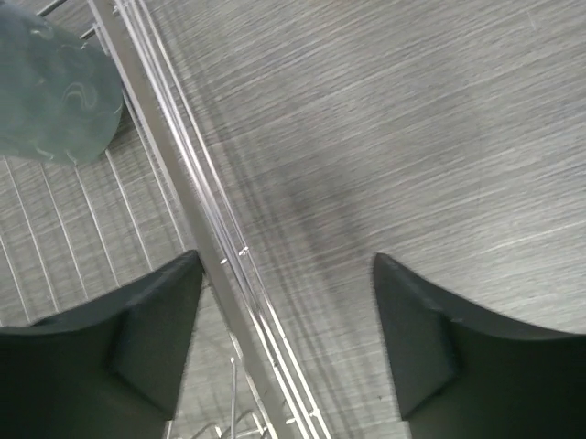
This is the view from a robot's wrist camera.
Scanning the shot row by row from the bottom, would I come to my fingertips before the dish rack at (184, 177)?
Yes.
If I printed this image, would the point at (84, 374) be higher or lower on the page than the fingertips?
In the image, the point at (84, 374) appears lower than the fingertips.
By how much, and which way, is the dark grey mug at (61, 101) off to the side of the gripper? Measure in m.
That's 0.132 metres to the left.
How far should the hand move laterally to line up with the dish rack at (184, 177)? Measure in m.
About 0.079 metres to the left, I think.
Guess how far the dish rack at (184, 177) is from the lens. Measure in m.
Around 0.264 metres.
